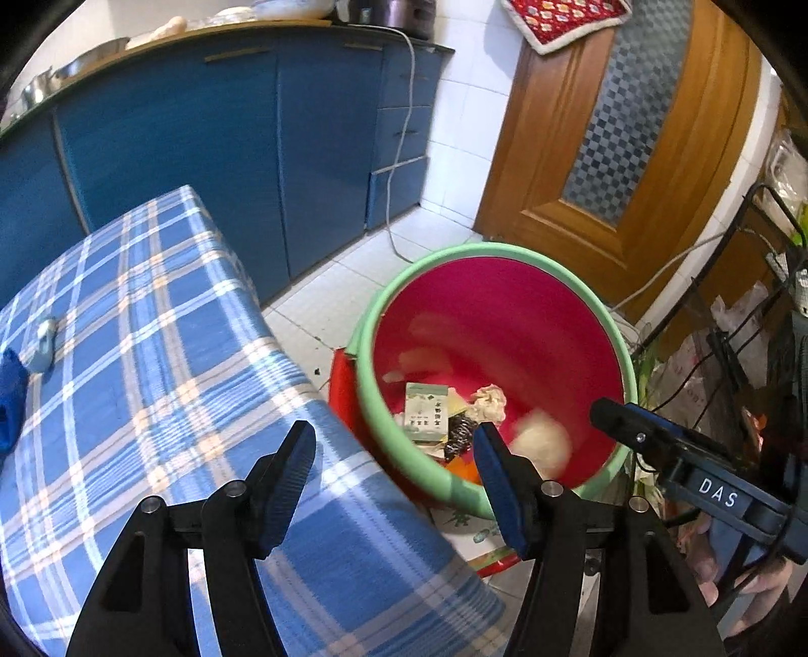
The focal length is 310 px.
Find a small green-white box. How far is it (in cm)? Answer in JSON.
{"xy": [427, 412], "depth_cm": 39.3}
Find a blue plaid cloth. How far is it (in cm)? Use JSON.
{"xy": [152, 405], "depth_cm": 13.7}
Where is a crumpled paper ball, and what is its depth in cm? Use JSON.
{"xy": [489, 402], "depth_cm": 43.1}
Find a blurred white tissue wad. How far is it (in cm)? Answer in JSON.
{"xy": [541, 440], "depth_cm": 35.9}
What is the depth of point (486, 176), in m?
1.123
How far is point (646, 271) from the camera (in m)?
0.914
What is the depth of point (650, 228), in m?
0.809
